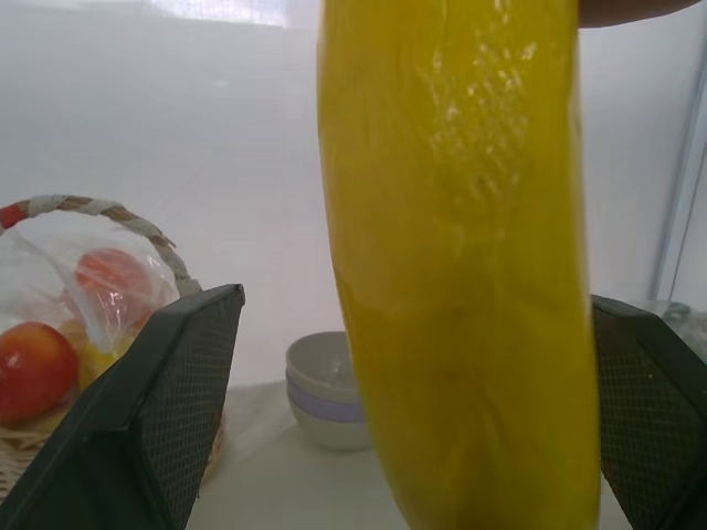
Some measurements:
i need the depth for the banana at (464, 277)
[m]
That's 0.057m.

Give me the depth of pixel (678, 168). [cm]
72.9cm or so.

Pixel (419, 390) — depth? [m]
Close to 0.061m.

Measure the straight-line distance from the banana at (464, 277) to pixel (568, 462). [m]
Approximately 0.033m.

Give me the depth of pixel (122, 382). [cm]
Depth: 6.3cm.

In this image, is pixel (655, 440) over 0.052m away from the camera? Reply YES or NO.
YES.

